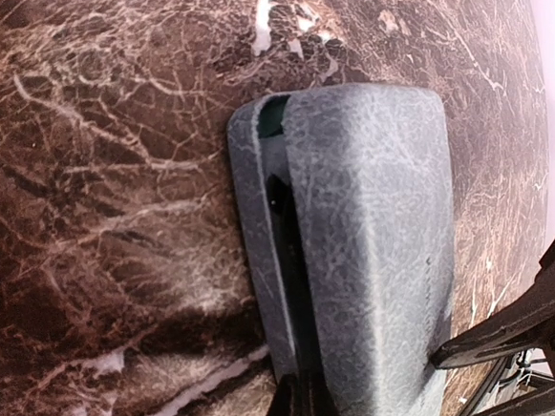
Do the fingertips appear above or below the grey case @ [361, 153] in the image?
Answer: below
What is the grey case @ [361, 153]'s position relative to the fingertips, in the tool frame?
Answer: 1.0cm to the right, 7.3cm up, 0.5cm back
